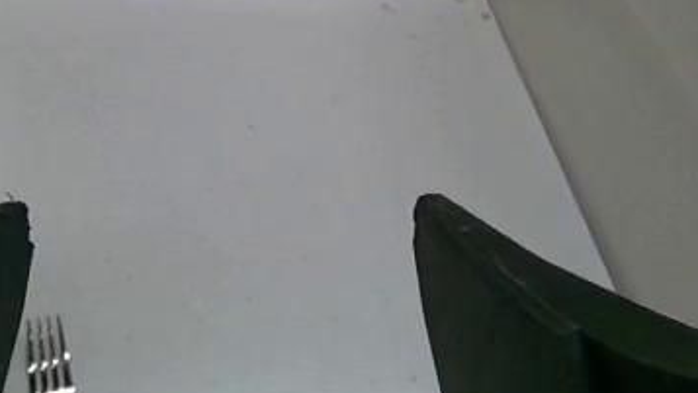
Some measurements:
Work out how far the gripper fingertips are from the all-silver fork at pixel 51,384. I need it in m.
0.380
